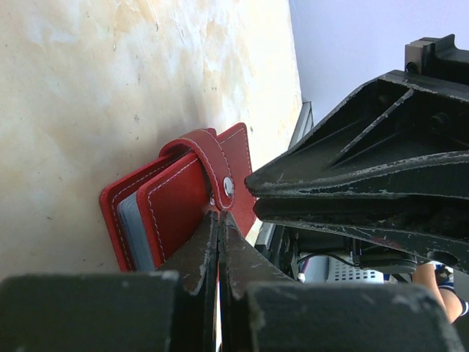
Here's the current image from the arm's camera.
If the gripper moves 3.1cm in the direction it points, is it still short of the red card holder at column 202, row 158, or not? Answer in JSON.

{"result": false}

